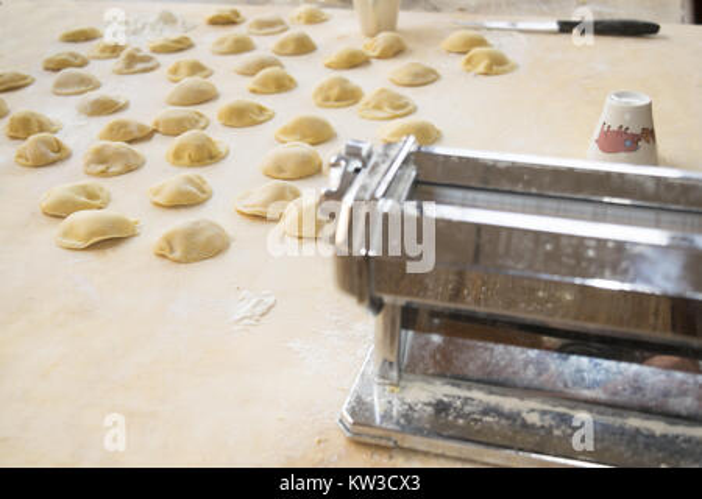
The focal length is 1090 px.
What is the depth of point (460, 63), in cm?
128.2
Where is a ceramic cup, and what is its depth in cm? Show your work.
Pixel: (626, 131)
Endpoints: (620, 161), (632, 92)
Apparent span = sqrt((632 - 620)^2 + (161 - 92)^2) = 70 px
True span ≈ 6.1 cm
Distance = focal length * true span / apparent span = 1090 * 6.1 / 70 = 95.0 cm
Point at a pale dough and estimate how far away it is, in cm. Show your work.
Pixel: (92, 228)
Endpoints: (56, 234), (138, 222)
Apparent span = sqrt((138 - 56)^2 + (234 - 222)^2) = 83 px
True span ≈ 7.2 cm
Distance = focal length * true span / apparent span = 1090 * 7.2 / 83 = 94.6 cm
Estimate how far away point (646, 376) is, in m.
0.712
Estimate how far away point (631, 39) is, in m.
1.326
